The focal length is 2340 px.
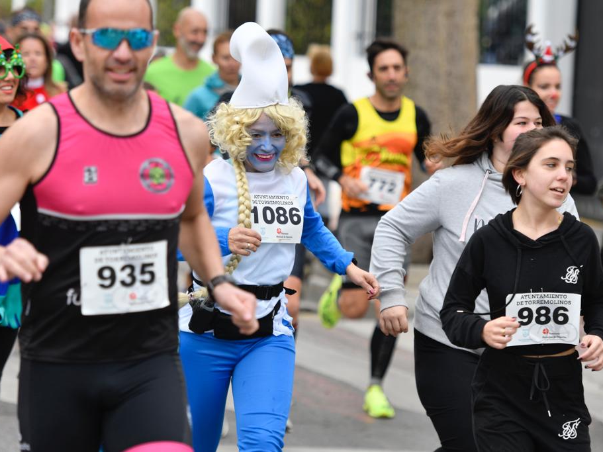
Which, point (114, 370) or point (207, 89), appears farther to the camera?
point (207, 89)

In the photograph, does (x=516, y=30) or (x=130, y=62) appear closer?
(x=130, y=62)

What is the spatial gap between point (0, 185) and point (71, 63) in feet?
53.4

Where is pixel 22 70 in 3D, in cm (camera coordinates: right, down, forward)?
(-136, -76, 1141)

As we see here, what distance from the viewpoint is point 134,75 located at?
21.7 ft

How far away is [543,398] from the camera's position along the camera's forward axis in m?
8.14

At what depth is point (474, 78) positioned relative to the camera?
23.6m

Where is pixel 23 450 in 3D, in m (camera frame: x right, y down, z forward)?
(-0.81, 0.65, 6.78)

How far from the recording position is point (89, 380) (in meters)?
6.66

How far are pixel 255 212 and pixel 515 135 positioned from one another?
1.14 m

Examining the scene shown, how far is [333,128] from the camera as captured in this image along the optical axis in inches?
584

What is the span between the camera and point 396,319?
956 cm

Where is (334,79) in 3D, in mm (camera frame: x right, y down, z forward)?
(557, -2473, 39441)

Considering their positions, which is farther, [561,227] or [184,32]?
[184,32]

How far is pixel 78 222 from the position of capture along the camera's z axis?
6.51m

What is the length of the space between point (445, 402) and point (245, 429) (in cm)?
101

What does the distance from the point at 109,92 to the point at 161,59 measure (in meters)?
14.3

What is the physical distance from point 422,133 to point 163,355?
8.14 meters

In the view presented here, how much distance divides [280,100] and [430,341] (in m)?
1.15

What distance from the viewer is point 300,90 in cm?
1894

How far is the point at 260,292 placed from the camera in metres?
9.08

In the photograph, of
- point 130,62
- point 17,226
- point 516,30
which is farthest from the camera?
point 516,30

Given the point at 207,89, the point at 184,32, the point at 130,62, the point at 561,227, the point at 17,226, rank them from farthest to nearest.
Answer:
the point at 184,32 > the point at 207,89 > the point at 17,226 > the point at 561,227 > the point at 130,62
